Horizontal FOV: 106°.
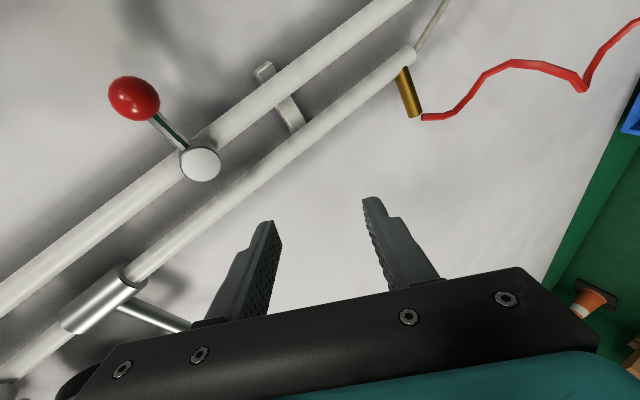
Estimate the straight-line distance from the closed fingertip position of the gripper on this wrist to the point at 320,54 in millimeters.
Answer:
173

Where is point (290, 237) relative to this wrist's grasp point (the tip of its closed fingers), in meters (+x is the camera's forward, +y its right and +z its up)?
(0.226, -0.046, -0.044)

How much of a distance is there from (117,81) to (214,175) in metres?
0.087

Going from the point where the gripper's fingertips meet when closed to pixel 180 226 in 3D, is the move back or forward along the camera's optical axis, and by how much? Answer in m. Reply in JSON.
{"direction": "forward", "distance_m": 0.104}

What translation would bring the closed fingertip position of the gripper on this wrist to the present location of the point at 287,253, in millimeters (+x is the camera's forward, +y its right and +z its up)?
(239, -53, -72)

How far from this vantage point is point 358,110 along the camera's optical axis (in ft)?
1.069

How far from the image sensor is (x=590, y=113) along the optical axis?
28.76 inches

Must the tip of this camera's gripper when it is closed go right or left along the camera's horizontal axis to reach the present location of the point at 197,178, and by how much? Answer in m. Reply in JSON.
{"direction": "left", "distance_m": 0.104}

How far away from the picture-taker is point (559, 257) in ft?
5.688

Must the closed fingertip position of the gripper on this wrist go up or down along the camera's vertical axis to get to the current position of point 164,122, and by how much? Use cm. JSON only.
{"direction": "up", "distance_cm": 7.2}

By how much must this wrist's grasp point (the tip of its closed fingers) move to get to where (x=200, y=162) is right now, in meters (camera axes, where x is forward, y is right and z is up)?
(0.049, -0.099, 0.045)

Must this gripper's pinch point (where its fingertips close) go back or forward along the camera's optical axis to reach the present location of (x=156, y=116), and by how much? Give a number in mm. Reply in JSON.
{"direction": "forward", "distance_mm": 26}

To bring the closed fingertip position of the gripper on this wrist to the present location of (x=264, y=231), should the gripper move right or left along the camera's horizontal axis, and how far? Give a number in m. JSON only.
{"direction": "left", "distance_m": 0.032}

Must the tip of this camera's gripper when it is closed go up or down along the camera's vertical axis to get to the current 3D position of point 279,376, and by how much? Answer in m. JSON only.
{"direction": "down", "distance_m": 0.022}

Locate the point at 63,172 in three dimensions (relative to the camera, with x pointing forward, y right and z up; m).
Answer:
(0.210, -0.222, 0.024)

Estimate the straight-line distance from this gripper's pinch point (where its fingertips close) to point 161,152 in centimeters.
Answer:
18.8

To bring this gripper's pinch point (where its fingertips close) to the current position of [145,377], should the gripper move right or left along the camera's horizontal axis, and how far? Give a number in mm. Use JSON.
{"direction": "left", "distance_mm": 41}

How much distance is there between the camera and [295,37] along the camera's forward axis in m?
0.247
